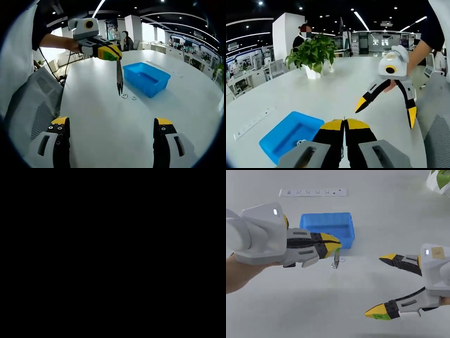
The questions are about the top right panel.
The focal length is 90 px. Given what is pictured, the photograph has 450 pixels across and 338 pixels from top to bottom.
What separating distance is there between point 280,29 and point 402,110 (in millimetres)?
3641

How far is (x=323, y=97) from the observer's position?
42.7 centimetres

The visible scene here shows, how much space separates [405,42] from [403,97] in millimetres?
6185

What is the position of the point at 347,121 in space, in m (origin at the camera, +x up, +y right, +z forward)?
(-0.045, 0.011, 0.103)

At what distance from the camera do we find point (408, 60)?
0.167m

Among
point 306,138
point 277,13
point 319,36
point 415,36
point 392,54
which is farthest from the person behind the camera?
point 415,36

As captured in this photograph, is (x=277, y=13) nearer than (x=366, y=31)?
Yes

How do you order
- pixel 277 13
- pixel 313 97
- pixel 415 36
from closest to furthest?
pixel 313 97, pixel 277 13, pixel 415 36

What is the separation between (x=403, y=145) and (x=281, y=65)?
267.6cm

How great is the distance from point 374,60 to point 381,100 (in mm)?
1037

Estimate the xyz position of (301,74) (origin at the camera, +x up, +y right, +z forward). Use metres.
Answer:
(0.085, -0.357, 0.850)

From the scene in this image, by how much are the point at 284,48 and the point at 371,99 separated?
322.9cm

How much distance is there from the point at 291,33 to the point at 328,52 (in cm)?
296.2

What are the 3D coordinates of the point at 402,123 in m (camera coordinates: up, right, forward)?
(-0.128, 0.195, 0.215)

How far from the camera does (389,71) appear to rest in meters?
0.193

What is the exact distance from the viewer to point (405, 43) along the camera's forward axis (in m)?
4.269

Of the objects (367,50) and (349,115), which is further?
(367,50)

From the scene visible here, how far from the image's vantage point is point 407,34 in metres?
3.937

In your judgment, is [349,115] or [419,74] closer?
[349,115]

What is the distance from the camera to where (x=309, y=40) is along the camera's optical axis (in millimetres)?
628

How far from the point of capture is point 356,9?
2917 mm

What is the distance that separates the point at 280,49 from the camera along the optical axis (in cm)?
262.1

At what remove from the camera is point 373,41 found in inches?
196.62
